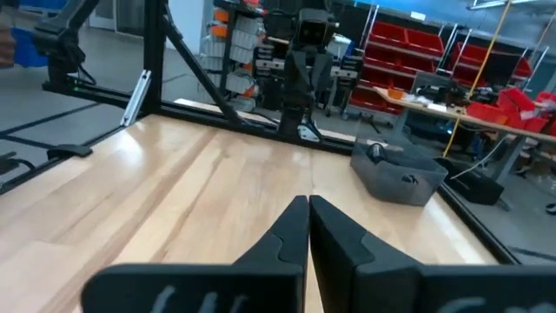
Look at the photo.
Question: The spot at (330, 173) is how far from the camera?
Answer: about 61.0 cm

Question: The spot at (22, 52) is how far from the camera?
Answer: about 275.8 cm

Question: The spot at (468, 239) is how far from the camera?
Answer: about 48.2 cm

